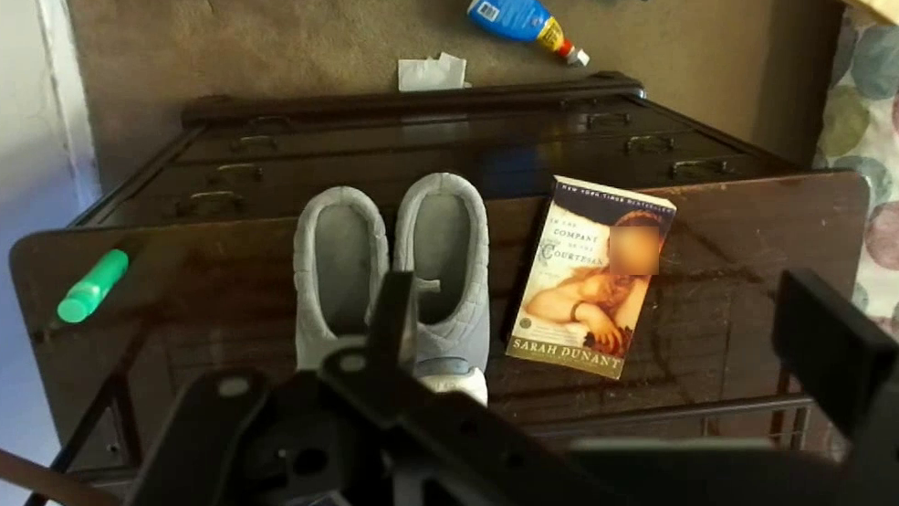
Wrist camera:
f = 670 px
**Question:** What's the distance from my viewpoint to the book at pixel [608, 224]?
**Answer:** 0.696 m

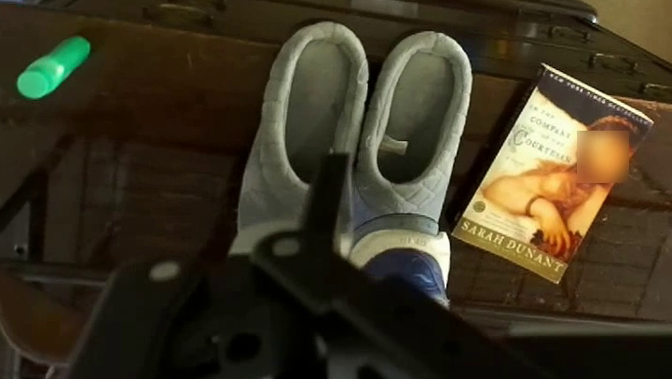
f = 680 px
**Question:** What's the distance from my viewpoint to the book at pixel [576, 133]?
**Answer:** 0.699 m

